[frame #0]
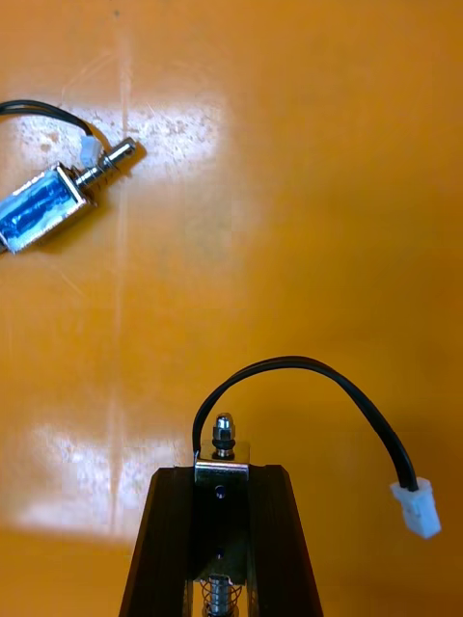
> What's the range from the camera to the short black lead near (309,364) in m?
~0.13 meters.
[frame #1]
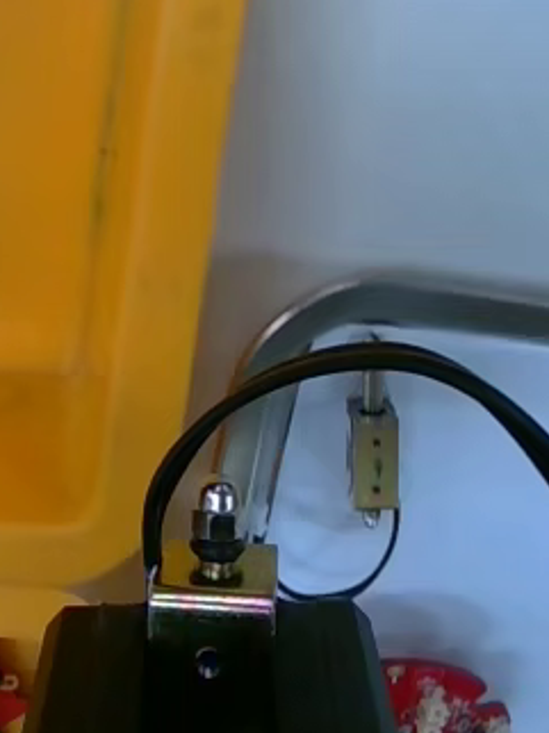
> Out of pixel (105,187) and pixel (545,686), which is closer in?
Pixel (105,187).
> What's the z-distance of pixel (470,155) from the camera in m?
~0.25 meters.
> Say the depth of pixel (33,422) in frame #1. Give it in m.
~0.24 meters.
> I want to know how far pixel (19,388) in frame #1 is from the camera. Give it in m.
~0.25 meters.
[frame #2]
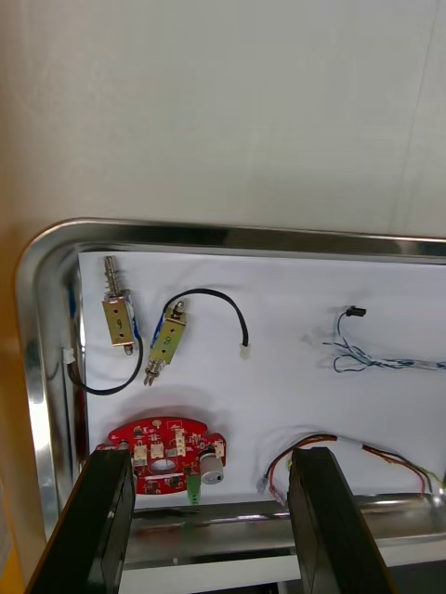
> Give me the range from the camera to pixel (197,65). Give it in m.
~0.18 meters.
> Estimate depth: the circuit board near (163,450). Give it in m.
~0.25 meters.
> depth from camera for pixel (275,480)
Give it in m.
~0.29 meters.
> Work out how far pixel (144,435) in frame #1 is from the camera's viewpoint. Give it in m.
~0.20 meters.
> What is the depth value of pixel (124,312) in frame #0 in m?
~0.14 meters.
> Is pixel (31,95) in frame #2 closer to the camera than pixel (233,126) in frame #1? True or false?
True.
